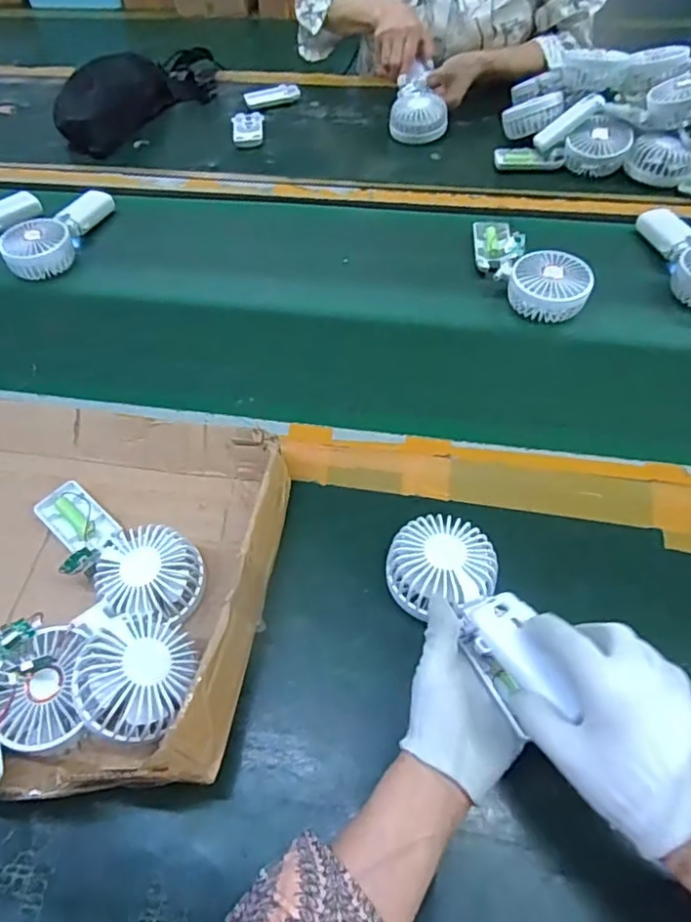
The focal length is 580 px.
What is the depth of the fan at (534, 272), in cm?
71.2
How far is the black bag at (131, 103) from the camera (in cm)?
101.3
